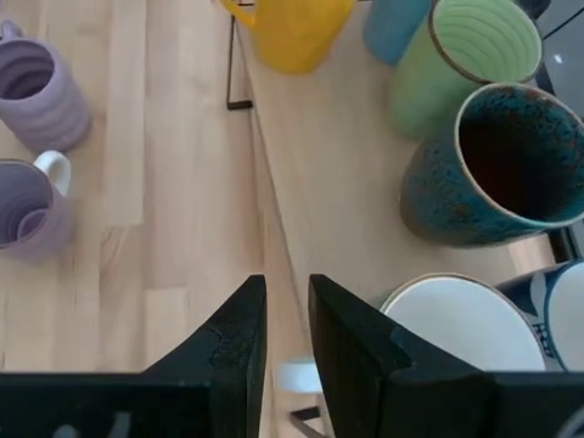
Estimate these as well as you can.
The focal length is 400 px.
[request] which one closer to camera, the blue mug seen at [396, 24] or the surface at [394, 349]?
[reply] The surface at [394, 349]
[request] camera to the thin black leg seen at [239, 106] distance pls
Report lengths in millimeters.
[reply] 518 millimeters
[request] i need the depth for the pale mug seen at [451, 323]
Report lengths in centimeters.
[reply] 20.7 centimeters
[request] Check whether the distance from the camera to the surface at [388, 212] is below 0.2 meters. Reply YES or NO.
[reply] NO
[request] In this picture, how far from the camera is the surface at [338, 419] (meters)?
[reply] 0.082 meters
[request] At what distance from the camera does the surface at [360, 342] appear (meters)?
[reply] 0.069 meters
